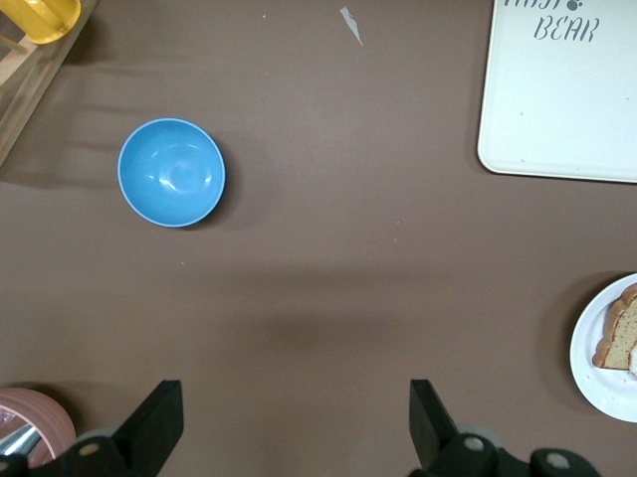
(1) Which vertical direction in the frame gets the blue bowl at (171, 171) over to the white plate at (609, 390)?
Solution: down
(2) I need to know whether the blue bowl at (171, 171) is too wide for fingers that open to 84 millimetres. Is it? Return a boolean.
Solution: true
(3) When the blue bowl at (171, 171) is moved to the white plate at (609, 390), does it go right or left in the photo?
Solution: right
